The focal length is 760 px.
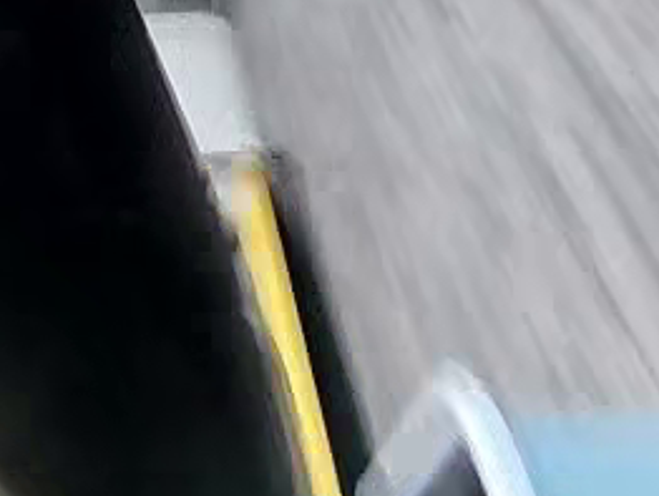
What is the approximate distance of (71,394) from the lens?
6.6cm

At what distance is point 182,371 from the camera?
0.229 feet

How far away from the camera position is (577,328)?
4.073 ft

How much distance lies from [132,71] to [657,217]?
1.082m

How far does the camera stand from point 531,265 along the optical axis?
1.325 metres

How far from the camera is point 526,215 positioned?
1322 mm

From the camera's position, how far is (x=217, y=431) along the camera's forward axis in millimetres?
76

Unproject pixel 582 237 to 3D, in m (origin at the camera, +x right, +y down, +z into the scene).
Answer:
(0.357, -0.023, 1.200)

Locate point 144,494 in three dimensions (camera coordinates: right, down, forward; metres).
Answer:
(-0.018, 0.024, 0.076)

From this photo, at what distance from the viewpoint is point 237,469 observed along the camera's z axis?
81mm

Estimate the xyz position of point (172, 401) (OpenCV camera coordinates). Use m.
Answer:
(-0.015, 0.014, 0.071)

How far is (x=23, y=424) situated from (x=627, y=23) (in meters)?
1.115

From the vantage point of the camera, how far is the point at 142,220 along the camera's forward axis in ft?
0.199

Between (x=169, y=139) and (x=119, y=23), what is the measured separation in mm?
11

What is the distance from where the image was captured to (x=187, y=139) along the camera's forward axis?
0.066 meters
